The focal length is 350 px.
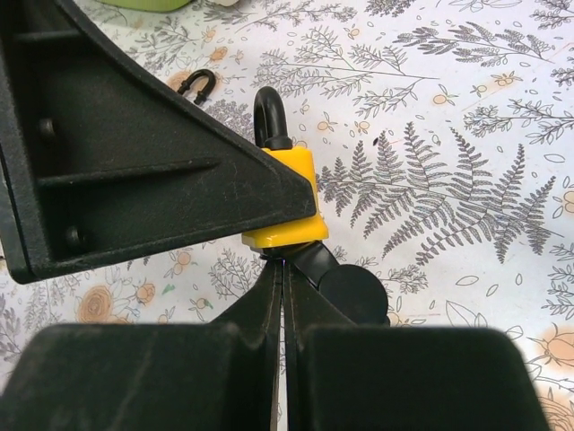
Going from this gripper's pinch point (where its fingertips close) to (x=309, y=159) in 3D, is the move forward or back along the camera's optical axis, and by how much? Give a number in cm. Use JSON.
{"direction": "back", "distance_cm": 2.4}

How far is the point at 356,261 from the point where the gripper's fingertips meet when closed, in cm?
9.7

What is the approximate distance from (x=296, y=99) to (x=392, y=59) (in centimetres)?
8.4

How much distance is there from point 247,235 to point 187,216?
2.4 centimetres

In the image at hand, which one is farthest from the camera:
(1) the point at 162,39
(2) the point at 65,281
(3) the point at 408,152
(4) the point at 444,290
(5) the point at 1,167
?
(1) the point at 162,39

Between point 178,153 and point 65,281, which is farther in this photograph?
point 65,281

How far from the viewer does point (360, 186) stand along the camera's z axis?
0.252 meters

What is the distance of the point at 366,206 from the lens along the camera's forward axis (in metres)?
0.245

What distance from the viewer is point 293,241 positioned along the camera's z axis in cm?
12.1

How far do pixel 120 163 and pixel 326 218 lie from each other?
170mm

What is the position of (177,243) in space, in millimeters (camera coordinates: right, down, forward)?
(-32, 7, 102)

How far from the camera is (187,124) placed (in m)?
0.108

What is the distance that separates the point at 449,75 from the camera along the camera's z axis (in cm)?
25.6

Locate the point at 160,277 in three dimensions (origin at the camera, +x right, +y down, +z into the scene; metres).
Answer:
(-0.105, 0.048, 0.292)

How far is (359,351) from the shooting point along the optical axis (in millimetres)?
32

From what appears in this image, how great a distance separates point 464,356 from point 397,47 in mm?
303

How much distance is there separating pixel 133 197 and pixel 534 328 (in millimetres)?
204

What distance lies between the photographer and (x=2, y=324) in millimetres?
348

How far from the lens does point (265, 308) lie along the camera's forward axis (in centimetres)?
8.9

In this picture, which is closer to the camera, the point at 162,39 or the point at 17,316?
the point at 17,316

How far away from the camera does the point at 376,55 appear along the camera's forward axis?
28.9 centimetres

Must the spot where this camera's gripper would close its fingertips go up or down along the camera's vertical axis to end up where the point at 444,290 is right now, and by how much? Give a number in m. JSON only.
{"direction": "down", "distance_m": 0.023}

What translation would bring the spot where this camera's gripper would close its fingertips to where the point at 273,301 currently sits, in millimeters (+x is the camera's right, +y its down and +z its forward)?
(-2, 3, -54)

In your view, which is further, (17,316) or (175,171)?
(17,316)

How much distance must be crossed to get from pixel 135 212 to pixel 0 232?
0.032 m

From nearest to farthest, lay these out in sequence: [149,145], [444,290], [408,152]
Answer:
[149,145] < [444,290] < [408,152]

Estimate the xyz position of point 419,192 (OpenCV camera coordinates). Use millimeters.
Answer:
(88, -18, 234)
